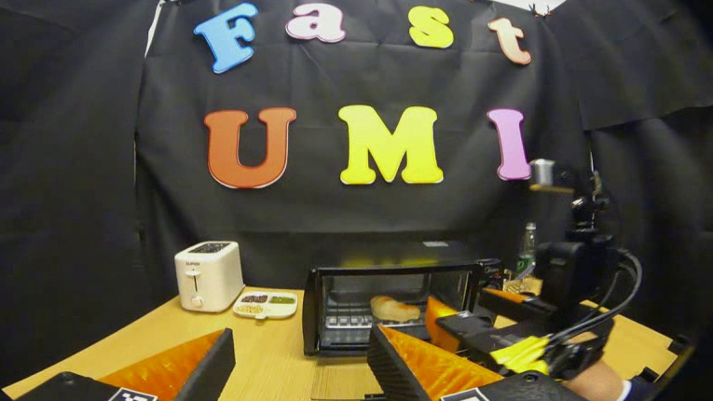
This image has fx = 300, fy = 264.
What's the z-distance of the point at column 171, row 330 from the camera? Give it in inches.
It's about 17 inches away.
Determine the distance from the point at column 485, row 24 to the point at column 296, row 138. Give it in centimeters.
Roughly 99 centimeters in a straight line.
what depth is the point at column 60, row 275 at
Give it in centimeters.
Around 47 centimeters.
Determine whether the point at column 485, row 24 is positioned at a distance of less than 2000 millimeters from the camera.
Yes.
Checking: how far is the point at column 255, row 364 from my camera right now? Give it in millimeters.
Somewhere near 386 millimeters.
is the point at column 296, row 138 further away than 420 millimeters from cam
Yes.
